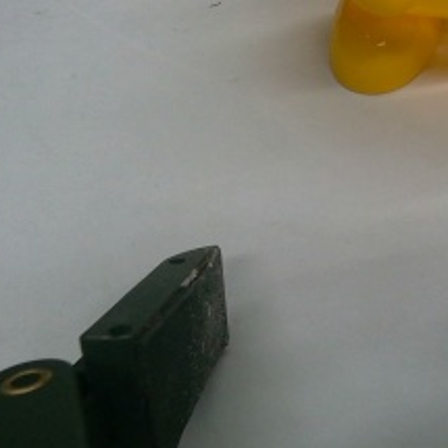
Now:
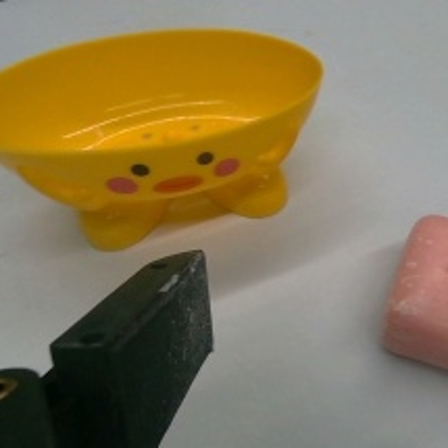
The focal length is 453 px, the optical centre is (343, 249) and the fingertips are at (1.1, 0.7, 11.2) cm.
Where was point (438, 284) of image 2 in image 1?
out of view
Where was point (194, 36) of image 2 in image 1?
out of view
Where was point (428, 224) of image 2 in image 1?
out of view
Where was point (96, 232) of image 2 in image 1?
[350, 65]
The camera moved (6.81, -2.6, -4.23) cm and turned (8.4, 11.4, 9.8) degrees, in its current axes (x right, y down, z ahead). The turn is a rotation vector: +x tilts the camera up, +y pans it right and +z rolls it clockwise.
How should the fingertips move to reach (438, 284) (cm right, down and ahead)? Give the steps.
In image 1: out of view, so can't triangulate
Estimated depth ≈ 15.0 cm
Right of the camera = (x − centre x) × depth / focal length = (438 − 343) × 15.0 / 453 = 3.1 cm
Down from the camera = (y − centre y) × depth / focal length = (284 − 249) × 15.0 / 453 = 1.2 cm
From the fingertips = (right, down, depth) − fingertips = (3.1, 1.2, 15.0) − (1.1, 0.7, 11.2) = (2.0, 0.5, 3.8) cm
Between the fingers? no
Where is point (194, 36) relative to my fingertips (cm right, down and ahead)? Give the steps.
In image 1: out of view, so can't triangulate
Estimated depth ≈ 18.8 cm
Right of the camera = (x − centre x) × depth / focal length = (194 − 343) × 18.8 / 453 = -6.2 cm
Down from the camera = (y − centre y) × depth / focal length = (36 − 249) × 18.8 / 453 = -8.8 cm
From the fingertips = (right, down, depth) − fingertips = (-6.2, -8.8, 18.8) − (1.1, 0.7, 11.2) = (-7.3, -9.5, 7.6) cm
Between the fingers? no
